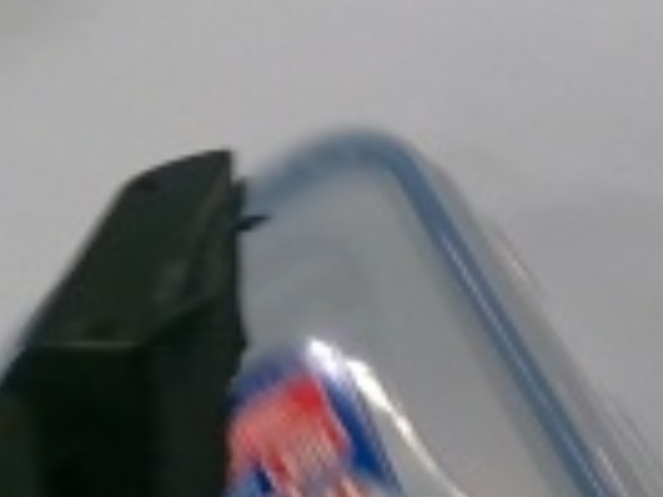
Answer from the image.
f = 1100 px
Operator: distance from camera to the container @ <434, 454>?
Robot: 0.161 m
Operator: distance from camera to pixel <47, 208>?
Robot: 0.313 m
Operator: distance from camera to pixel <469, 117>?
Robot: 0.262 m
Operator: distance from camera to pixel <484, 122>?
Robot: 0.260 m
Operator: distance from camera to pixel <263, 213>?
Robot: 0.203 m
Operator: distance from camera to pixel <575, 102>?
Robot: 0.251 m
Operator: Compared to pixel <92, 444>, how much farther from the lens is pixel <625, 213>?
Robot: 0.154 m
